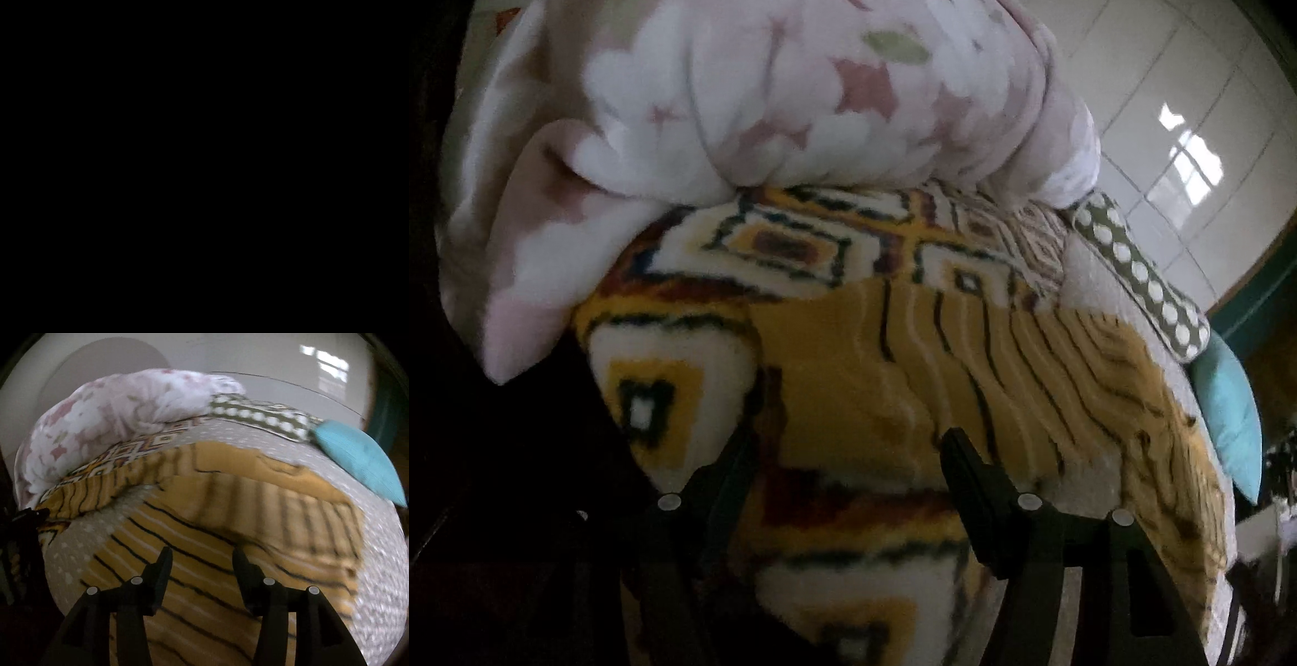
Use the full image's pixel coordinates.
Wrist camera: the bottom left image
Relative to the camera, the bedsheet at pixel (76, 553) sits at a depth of 17.7 centimeters.
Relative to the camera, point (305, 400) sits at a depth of 125.3 centimeters.
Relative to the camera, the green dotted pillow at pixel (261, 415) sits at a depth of 45.8 centimeters.
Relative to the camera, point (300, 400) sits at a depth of 129.7 centimeters.
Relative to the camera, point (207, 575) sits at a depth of 16.7 centimeters.
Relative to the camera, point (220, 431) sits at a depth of 48.1 centimeters.
